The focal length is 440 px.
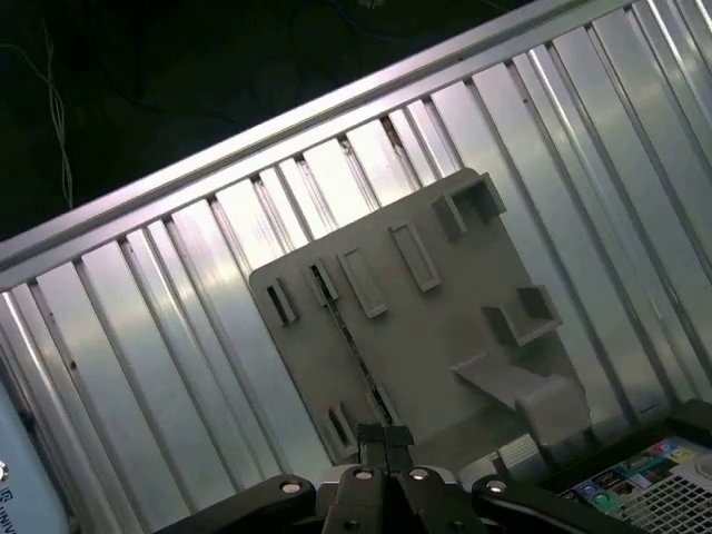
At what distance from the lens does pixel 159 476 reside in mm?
350

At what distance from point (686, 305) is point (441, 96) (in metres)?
0.275

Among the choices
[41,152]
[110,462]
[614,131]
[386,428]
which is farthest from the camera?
[41,152]

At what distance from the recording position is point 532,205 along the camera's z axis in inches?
14.62

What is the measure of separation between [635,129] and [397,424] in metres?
0.322

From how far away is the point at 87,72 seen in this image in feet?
3.829

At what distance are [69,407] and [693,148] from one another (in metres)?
0.565

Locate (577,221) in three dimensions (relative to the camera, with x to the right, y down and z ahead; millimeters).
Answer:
(190, -44, 372)

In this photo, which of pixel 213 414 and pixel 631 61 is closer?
pixel 213 414

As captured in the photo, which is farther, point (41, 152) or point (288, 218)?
point (41, 152)

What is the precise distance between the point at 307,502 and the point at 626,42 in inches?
17.62

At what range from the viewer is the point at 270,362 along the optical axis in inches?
14.06

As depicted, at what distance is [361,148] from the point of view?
36.7 centimetres

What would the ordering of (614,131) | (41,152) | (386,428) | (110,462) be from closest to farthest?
1. (386,428)
2. (110,462)
3. (614,131)
4. (41,152)

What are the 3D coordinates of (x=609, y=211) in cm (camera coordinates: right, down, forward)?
(21.7, -5.3, 37.3)

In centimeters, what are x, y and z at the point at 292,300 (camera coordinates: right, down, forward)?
(-4.9, 2.2, 35.2)

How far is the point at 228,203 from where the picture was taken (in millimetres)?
362

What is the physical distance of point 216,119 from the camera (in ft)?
3.816

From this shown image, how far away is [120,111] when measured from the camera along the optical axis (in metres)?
1.164

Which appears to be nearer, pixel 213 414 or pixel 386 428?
pixel 386 428

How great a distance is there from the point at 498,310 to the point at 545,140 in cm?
16.1

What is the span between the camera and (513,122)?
37.3 cm

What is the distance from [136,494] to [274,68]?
1098mm
